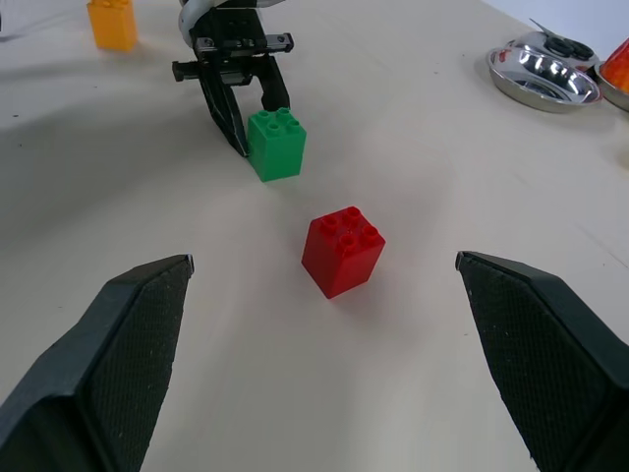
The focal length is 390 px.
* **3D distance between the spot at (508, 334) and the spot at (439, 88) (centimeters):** 41
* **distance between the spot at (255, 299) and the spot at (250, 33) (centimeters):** 20
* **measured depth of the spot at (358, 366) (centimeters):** 19
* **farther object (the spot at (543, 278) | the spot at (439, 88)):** spot at (439, 88)
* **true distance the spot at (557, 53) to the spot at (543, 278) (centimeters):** 60
